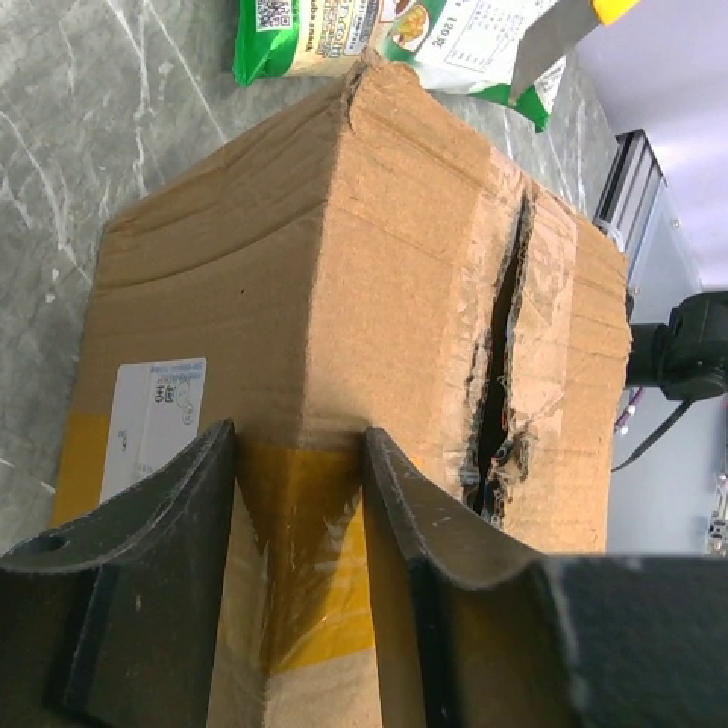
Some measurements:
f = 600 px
[request] If a robot told to pick up whichever of the label at (x=155, y=413) or the yellow utility knife at (x=566, y=21) is on the right grabbed the wrong one, which did it grab?
[reply] the label
[request] If the label at (x=155, y=413) tows the yellow utility knife at (x=566, y=21) behind it, which way is the pair heading in the image, left or right?
[reply] left
